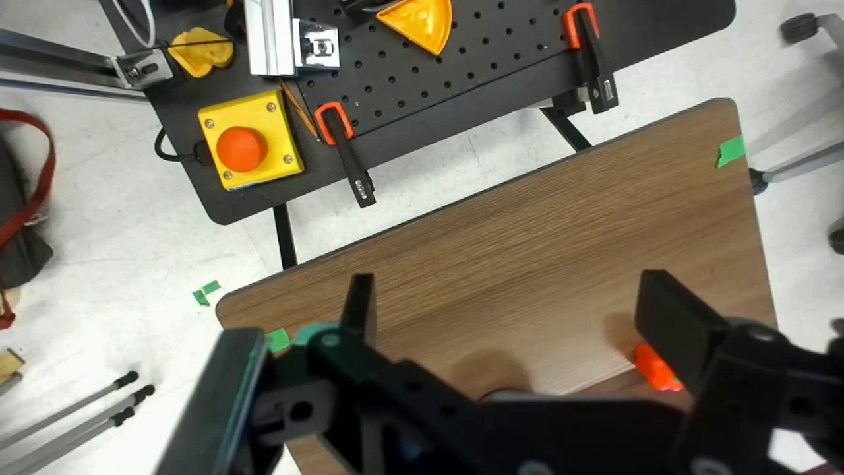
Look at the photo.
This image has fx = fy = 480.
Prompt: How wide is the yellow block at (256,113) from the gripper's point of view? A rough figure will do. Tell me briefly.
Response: 7 centimeters

